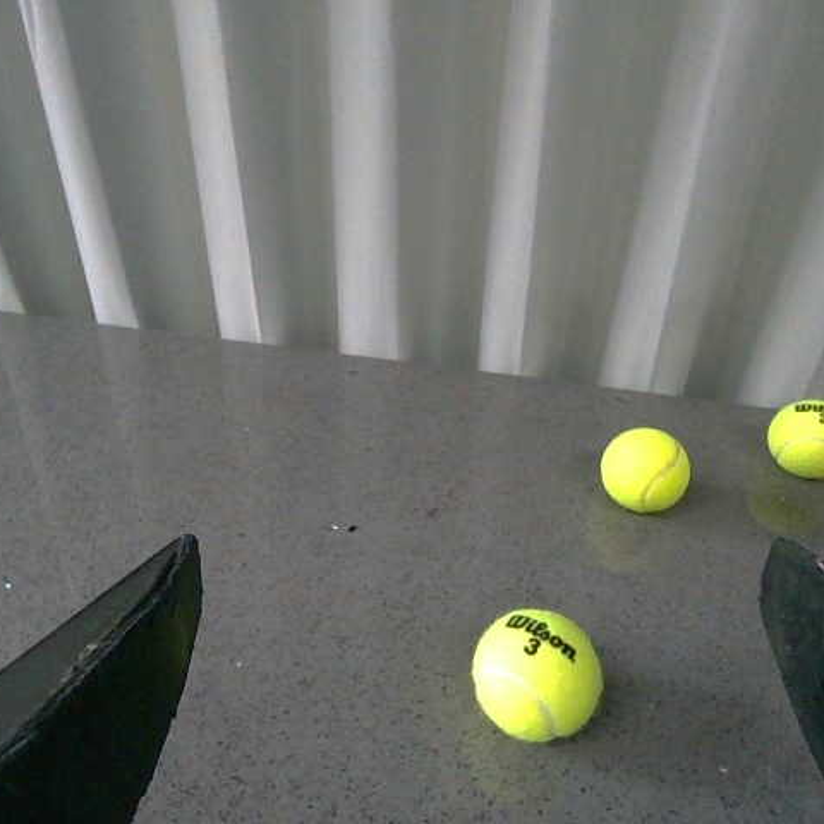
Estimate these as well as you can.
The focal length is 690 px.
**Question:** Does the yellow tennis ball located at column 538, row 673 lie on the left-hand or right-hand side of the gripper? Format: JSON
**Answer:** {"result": "right"}

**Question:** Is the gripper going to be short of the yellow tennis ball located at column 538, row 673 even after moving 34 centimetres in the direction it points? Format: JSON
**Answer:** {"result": false}

